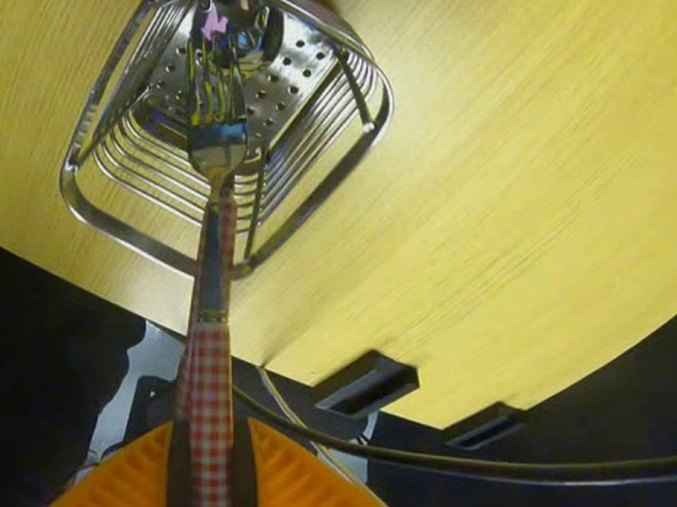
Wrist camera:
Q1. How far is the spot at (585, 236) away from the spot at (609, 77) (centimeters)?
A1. Roughly 11.7 cm

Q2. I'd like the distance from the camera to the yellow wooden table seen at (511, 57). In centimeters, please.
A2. Roughly 20.7 cm

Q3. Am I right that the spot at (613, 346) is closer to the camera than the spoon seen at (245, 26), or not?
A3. No

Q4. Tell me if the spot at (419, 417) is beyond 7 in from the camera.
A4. Yes

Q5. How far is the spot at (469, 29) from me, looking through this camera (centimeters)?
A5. Roughly 19.8 cm

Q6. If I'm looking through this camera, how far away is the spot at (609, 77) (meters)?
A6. Roughly 0.211 m

